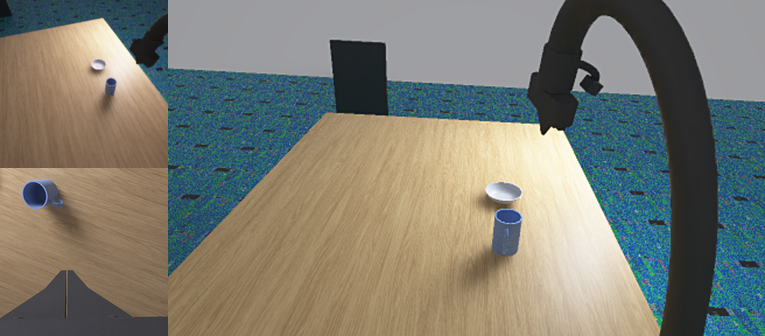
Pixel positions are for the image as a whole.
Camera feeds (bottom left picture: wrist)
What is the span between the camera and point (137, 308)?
2.005 feet

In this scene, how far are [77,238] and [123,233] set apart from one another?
0.148 metres

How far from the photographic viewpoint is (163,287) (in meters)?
0.553

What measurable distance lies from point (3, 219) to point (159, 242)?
20.71 inches

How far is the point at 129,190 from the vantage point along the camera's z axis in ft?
1.368

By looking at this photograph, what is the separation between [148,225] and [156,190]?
9.5 cm

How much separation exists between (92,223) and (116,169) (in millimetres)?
160

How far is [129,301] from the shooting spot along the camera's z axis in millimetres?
602

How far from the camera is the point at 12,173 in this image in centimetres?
42.3

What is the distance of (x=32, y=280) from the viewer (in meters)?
0.613

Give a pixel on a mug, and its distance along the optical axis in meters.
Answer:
(38, 194), 0.440 meters

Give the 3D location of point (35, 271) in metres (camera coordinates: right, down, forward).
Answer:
(-0.202, 0.080, 0.588)

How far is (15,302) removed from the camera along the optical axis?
0.692 m

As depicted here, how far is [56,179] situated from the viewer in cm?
42.0

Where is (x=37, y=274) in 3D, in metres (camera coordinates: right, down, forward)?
(-0.194, 0.094, 0.594)
